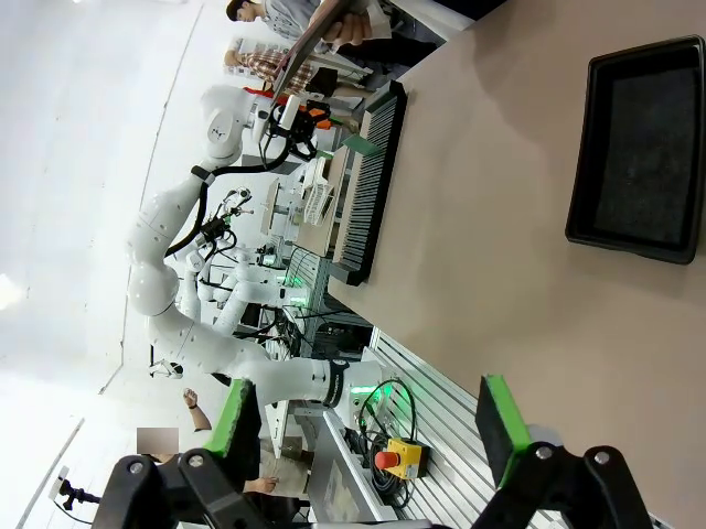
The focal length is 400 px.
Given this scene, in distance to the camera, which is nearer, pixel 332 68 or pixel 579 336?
pixel 579 336

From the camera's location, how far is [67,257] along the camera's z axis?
408.3 cm

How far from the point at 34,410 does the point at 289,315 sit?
3.405 metres

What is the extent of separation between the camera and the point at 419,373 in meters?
0.887

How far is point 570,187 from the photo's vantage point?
364 millimetres

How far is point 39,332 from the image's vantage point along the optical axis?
4099 millimetres

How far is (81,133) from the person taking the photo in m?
3.797

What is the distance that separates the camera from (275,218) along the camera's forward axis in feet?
13.094

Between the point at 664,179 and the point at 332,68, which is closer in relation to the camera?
the point at 664,179

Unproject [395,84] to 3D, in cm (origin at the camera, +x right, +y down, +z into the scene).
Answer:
(9.5, -43.8, 84.5)

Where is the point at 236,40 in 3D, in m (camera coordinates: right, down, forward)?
(-1.437, -2.861, 4.142)

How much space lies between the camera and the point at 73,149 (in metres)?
3.805

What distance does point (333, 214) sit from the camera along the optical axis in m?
1.935

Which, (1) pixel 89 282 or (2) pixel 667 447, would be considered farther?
(1) pixel 89 282

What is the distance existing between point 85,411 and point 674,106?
4823 millimetres

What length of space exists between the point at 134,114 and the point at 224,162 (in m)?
4.212

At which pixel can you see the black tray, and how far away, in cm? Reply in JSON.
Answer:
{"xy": [640, 154], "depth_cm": 27.0}

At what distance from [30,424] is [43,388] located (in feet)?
2.665
